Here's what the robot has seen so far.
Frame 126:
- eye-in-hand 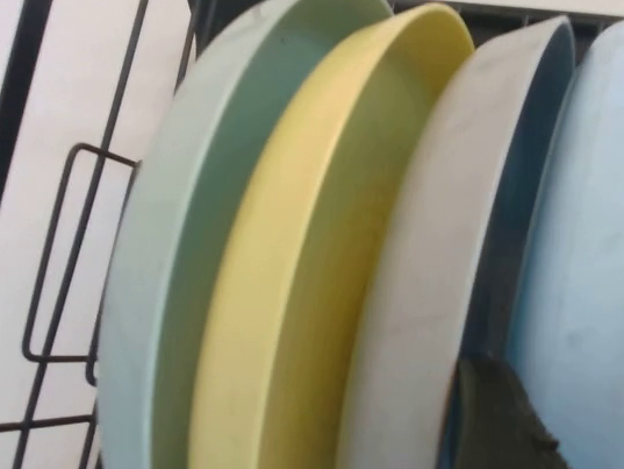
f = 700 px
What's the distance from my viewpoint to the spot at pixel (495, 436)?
82 mm
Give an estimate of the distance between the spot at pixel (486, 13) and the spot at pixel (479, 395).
256 mm
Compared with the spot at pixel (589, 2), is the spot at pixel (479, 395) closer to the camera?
yep
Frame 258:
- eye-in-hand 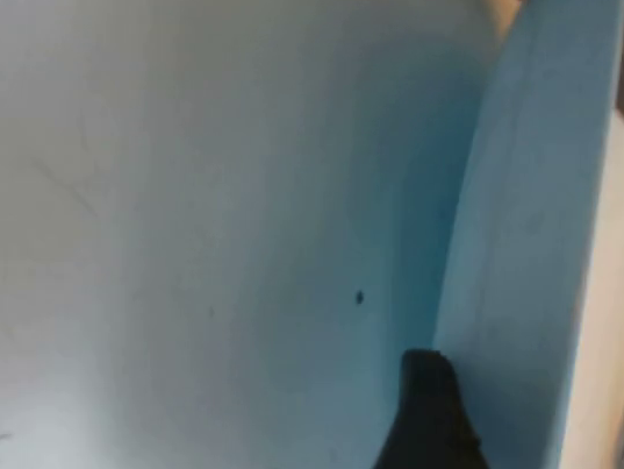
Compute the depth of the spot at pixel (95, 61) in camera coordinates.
107 mm
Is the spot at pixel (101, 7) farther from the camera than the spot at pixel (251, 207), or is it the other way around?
the spot at pixel (251, 207)
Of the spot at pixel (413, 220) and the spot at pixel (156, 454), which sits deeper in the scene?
the spot at pixel (413, 220)
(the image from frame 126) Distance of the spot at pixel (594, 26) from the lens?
301 mm
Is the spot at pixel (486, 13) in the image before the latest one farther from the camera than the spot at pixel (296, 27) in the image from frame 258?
yep
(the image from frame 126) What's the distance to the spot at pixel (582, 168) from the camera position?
120 mm
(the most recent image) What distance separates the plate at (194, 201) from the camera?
122 mm
